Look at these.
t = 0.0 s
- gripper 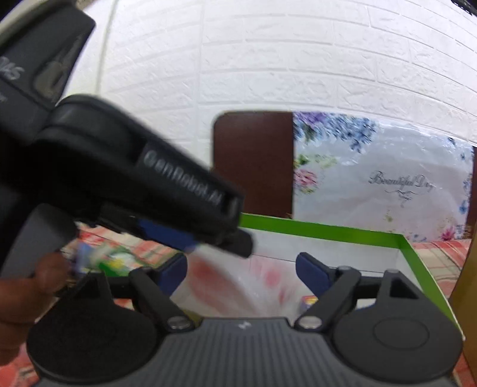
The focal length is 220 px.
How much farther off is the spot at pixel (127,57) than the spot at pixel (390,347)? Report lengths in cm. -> 39.2 centimeters
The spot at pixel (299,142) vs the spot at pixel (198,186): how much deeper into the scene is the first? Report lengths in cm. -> 32.5 centimeters
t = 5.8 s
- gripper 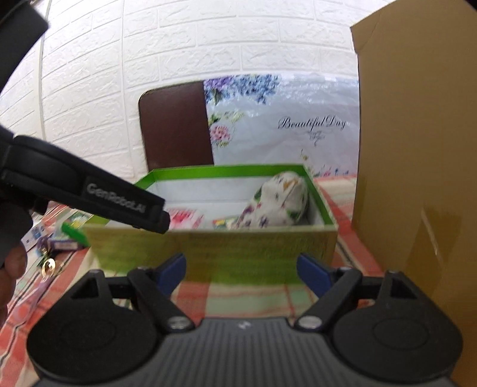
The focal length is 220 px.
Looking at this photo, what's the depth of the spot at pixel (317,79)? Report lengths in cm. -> 43.3 centimeters
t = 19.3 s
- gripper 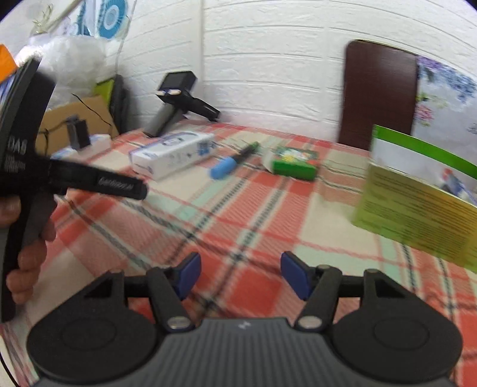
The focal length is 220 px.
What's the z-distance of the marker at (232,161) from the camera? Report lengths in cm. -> 29.5 centimeters
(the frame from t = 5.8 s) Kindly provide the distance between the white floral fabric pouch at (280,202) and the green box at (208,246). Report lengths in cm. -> 9.9 centimeters
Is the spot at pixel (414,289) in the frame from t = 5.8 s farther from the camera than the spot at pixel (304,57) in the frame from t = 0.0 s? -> no
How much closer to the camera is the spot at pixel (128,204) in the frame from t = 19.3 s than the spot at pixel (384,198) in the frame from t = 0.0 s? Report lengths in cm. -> 15.8 centimeters
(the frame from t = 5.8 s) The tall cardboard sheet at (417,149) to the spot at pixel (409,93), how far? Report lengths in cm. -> 4.7 centimeters
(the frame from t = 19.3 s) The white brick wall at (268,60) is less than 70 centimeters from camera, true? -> yes
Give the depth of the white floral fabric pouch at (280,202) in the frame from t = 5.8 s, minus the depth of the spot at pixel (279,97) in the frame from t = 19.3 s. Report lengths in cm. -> -22.9 centimeters
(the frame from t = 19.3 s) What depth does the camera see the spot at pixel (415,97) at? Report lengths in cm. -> 31.5 centimeters
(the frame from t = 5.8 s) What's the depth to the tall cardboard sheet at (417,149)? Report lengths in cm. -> 13.3 centimeters
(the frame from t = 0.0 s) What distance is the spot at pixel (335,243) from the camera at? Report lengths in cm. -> 29.3 centimeters
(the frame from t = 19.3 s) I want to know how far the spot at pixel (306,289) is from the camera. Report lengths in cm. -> 9.5 centimeters
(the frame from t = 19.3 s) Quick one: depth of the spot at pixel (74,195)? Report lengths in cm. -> 23.7 centimeters
